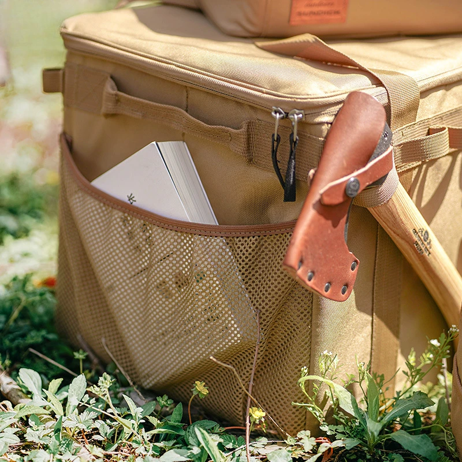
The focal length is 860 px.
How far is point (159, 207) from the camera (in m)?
0.85
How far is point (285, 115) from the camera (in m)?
0.74
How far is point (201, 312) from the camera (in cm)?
82.7
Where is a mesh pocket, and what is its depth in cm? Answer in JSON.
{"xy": [183, 300], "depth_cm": 84.1}
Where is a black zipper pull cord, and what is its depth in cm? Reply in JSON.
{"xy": [292, 162], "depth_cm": 74.3}
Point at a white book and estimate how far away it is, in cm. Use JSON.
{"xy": [160, 183], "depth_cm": 84.1}
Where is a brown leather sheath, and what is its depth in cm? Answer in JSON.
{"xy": [336, 199], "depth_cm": 69.7}
